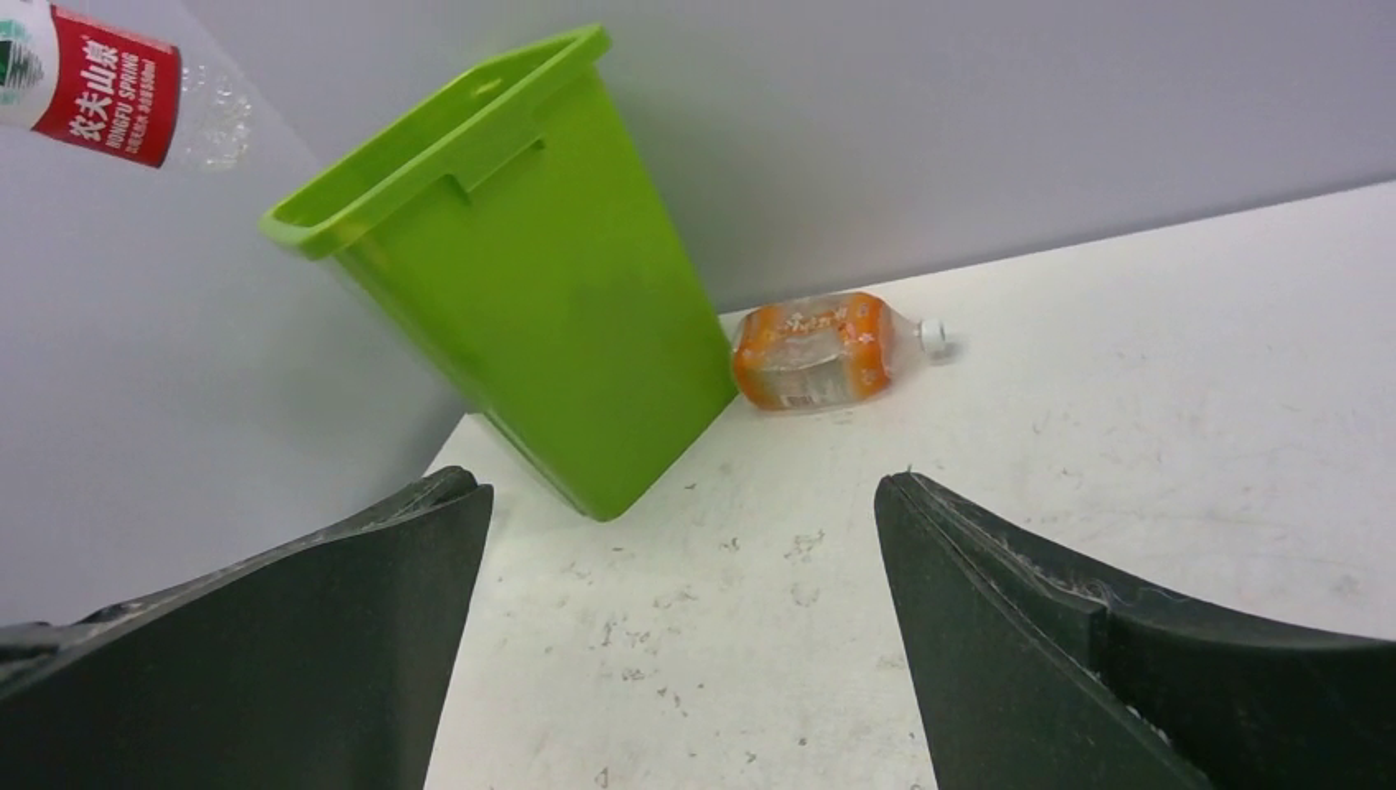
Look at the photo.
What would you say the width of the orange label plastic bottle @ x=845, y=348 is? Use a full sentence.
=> The real-world width of the orange label plastic bottle @ x=845, y=348 is close to 10.9 cm.
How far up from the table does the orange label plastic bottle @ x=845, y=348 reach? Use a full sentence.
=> The orange label plastic bottle @ x=845, y=348 rises 7.0 cm from the table.
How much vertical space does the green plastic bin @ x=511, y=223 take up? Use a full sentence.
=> In this pose, the height of the green plastic bin @ x=511, y=223 is 37.6 cm.
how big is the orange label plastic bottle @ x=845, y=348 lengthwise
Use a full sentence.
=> Judging from the image, the orange label plastic bottle @ x=845, y=348 is about 19.5 cm long.
